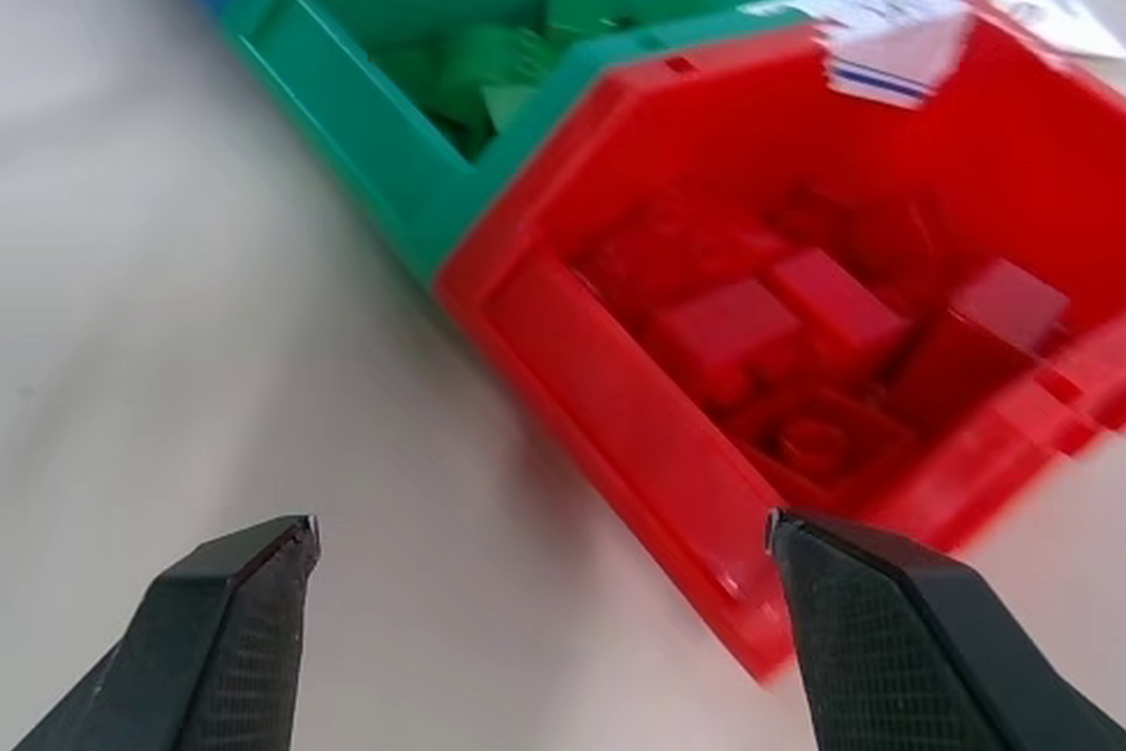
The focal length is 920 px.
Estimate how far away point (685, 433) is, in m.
0.190
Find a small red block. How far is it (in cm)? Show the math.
Position in the image: (734, 331)
Endpoints: (701, 297), (750, 378)
Size in the image = sqrt((750 - 701)^2 + (378 - 297)^2) = 95 px
Physical size: about 2.2 cm
Depth = focal length * physical size / size in the image = 920 * 2.2 / 95 = 21.3 cm
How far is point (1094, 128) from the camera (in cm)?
24.8
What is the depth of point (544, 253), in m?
0.209
